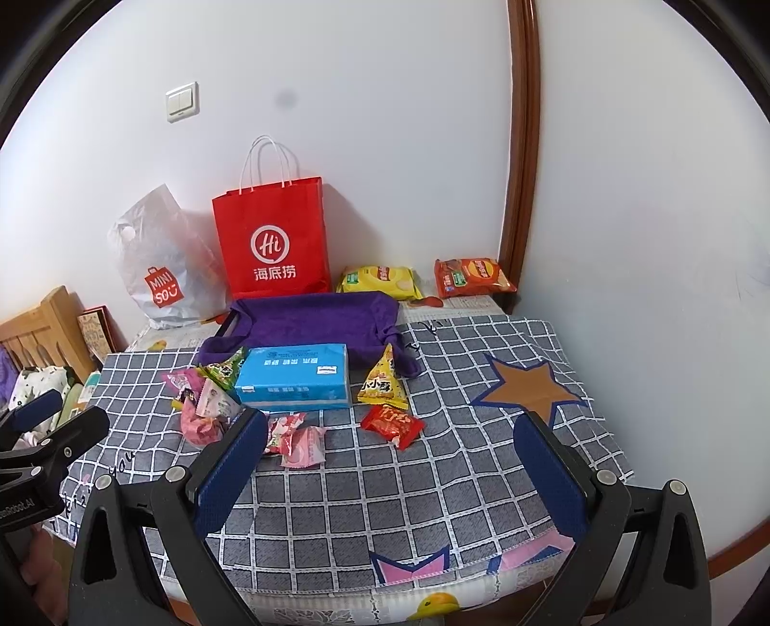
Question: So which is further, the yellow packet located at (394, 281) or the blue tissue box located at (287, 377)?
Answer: yellow packet

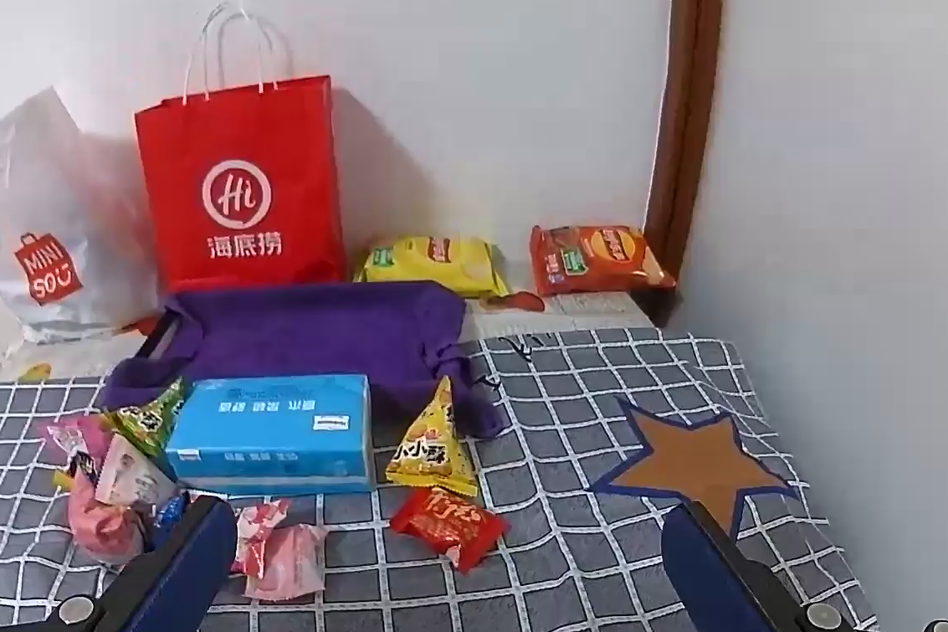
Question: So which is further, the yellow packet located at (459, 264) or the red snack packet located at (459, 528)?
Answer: yellow packet

